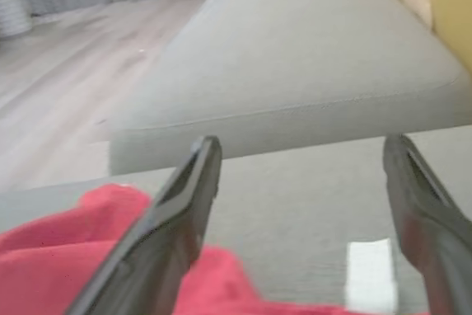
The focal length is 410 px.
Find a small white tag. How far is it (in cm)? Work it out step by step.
Position in the image: (371, 291)
Endpoints: (347, 277), (394, 277)
Apparent size = 394 − 347 = 47 px
Actual size ≈ 2.8 cm
Depth = focal length × actual size / apparent size = 410 × 2.8 / 47 = 24.4 cm
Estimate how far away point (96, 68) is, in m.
1.980
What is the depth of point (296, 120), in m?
0.561
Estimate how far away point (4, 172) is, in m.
1.211
